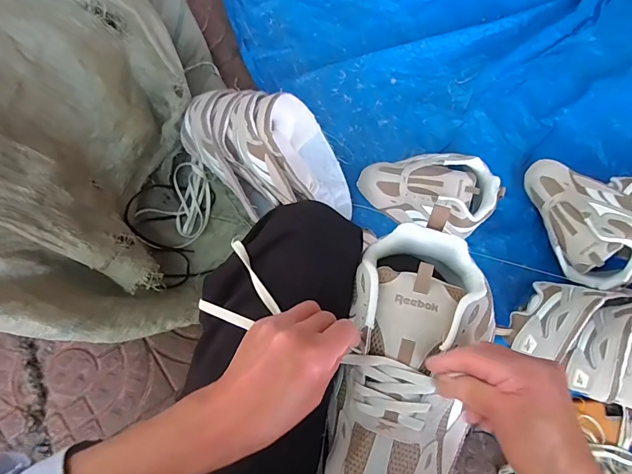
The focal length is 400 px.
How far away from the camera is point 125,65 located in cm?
64.3

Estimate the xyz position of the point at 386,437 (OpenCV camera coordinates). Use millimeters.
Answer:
(54, 152, 297)

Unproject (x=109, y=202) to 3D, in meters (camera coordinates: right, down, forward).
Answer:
(-0.311, -0.053, 0.622)

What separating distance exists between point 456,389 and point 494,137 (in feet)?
2.131

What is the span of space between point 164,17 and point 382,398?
795mm

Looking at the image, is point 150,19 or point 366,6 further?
point 366,6

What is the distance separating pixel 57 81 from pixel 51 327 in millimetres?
341

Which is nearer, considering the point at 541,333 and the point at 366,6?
the point at 541,333

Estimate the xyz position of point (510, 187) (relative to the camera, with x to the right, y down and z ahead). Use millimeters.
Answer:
(382, -97, 752)

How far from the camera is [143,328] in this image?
0.593 meters

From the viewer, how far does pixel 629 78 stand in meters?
0.791

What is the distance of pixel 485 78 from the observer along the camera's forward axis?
0.794 meters

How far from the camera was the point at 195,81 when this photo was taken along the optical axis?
0.745 metres

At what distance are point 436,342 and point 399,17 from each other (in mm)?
774

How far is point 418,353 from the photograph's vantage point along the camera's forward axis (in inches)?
12.03

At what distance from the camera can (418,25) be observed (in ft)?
2.741

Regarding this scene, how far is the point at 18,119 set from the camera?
53.4 cm

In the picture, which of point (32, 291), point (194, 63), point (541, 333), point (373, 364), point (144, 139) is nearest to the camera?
point (373, 364)

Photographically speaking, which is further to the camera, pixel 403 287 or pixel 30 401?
pixel 30 401

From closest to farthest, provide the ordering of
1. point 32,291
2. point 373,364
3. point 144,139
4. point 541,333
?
point 373,364
point 32,291
point 541,333
point 144,139

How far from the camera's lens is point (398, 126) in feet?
2.604

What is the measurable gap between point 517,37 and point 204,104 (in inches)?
26.30

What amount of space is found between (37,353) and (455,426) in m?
0.699
